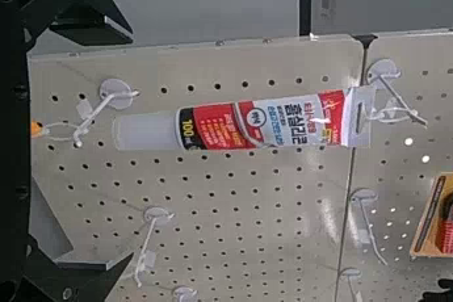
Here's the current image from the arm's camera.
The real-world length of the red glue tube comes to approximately 20.4 centimetres.
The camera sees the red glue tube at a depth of 22.2 centimetres.
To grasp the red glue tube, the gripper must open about 4.0 centimetres.
